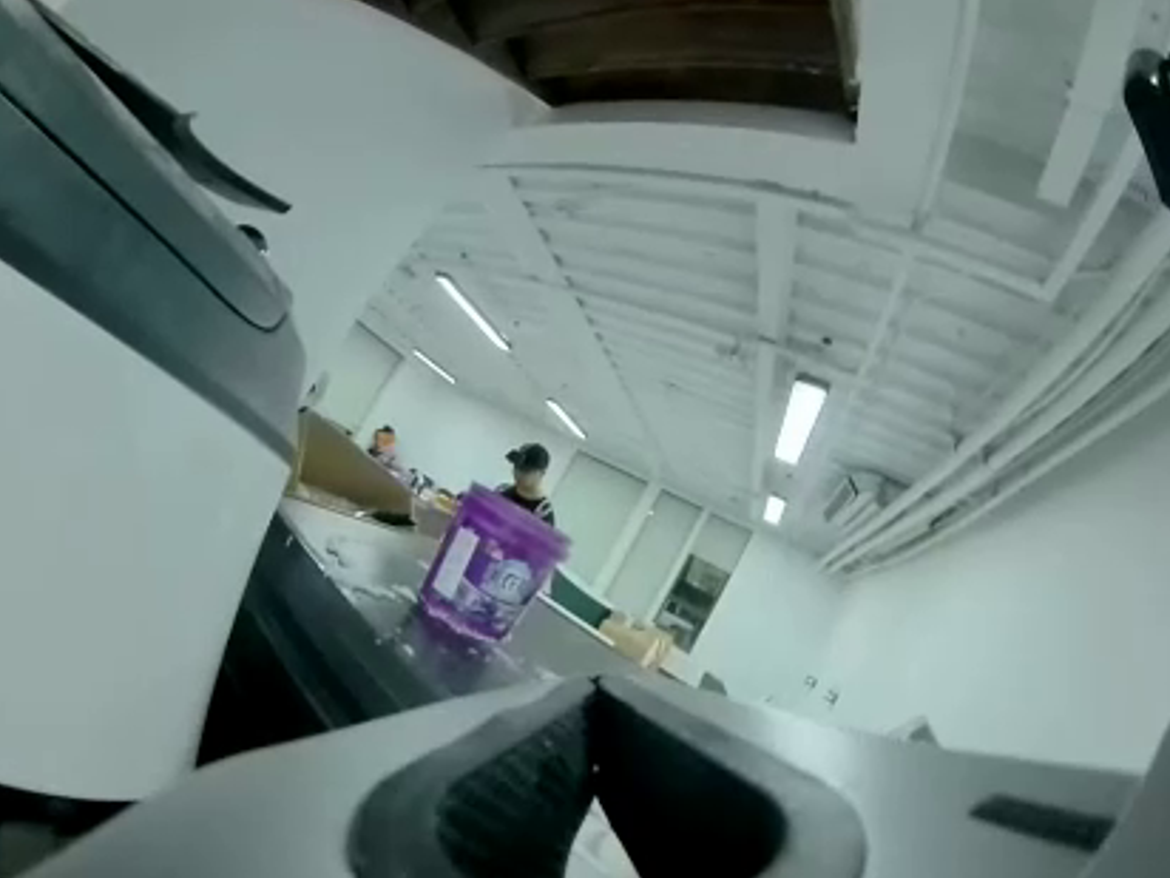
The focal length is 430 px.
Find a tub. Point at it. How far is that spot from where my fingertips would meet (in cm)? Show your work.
Where the fingertips would meet: pixel (620, 666), depth ≈ 11.0 cm
Tub: pixel (487, 575), depth ≈ 49.2 cm
Forward = object depth − fingertip depth = 49.2 − 11.0 = 38.2 cm
Right of the fingertips ≈ -13.1 cm
Down from the fingertips ≈ 7.2 cm
Distance = √(forward² + right² + down²) = √(38.2² + (-13.1)² + 7.2²) = 41.0 cm
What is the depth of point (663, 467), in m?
4.778
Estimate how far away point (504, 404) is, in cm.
508.2
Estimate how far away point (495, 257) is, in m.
3.162
